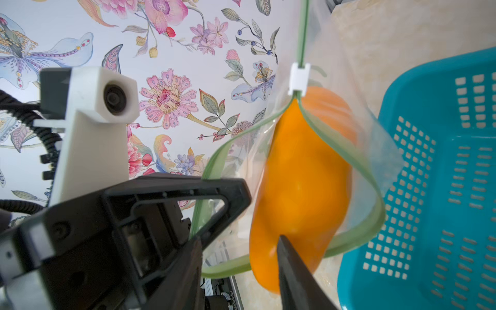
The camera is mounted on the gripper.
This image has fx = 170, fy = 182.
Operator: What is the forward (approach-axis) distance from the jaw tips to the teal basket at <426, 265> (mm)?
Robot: 65 millimetres
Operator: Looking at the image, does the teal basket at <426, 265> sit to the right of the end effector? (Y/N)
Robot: Y
